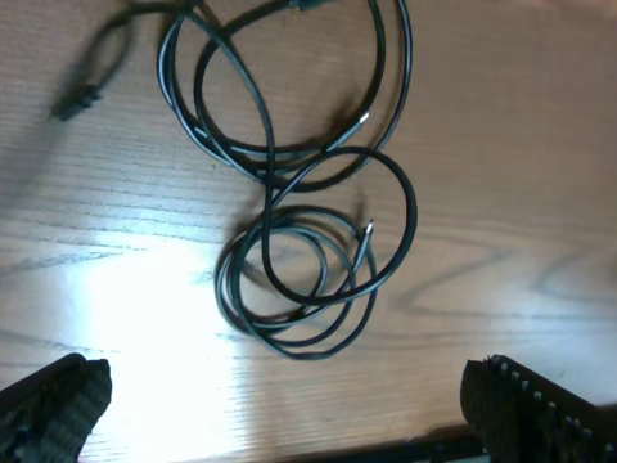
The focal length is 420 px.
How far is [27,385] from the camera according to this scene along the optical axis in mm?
74

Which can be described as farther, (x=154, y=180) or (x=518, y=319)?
(x=518, y=319)

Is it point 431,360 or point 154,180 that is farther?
point 431,360

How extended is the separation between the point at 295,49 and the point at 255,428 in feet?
0.944

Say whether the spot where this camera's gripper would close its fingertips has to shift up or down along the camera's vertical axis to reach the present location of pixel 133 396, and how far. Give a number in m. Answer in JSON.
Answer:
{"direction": "down", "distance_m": 0.084}

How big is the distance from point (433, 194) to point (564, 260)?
16.8cm

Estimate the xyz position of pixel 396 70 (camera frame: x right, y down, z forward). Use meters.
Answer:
(0.056, -0.103, 0.269)

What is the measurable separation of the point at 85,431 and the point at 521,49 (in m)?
0.331

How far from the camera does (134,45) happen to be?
0.707ft

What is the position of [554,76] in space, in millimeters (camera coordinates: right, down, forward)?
(180, -113, 312)

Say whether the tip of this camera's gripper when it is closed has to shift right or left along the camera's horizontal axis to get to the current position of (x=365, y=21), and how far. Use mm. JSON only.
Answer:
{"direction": "right", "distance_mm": 40}

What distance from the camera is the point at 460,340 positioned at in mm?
382

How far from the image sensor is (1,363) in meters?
0.251

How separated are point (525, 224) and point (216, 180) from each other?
0.258 m

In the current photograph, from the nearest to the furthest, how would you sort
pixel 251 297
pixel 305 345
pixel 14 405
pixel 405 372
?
1. pixel 14 405
2. pixel 251 297
3. pixel 305 345
4. pixel 405 372

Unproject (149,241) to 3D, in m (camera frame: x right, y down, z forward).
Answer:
(-0.099, 0.006, 0.255)

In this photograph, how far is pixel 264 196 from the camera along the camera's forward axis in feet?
0.885

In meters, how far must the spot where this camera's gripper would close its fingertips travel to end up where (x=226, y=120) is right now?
0.185

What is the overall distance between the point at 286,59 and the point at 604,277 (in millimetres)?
376

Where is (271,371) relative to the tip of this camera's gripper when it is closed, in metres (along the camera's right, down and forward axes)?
(-0.023, 0.075, 0.229)

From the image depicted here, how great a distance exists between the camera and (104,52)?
0.212 m

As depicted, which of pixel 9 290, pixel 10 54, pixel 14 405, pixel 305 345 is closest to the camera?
pixel 14 405

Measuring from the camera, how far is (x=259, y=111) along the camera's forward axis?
24.9cm

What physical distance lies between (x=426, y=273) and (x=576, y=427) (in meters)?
0.274

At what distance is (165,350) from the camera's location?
0.940 ft

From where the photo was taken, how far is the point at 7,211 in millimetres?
222

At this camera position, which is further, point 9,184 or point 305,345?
point 305,345
